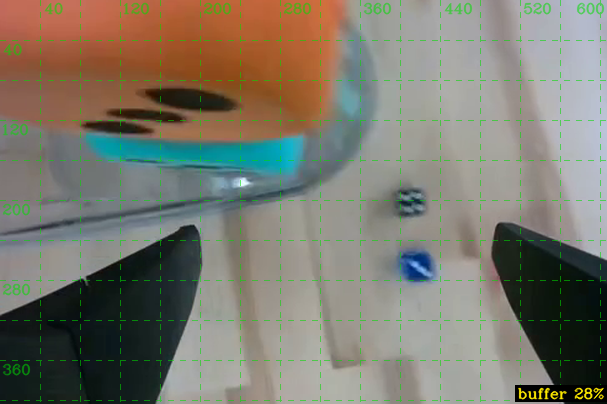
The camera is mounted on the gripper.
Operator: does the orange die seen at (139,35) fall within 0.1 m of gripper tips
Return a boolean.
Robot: true
